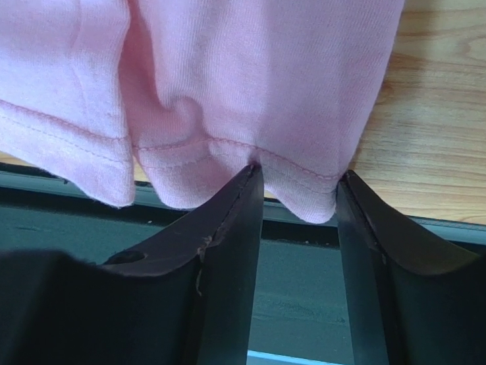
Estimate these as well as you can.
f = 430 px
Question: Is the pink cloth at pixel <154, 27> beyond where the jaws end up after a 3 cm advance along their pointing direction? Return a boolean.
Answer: False

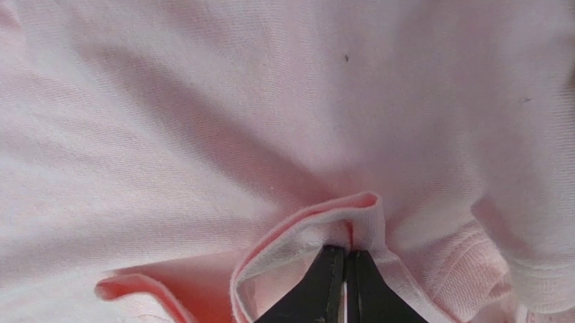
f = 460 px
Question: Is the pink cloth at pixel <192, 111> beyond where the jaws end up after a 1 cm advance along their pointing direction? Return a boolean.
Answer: True

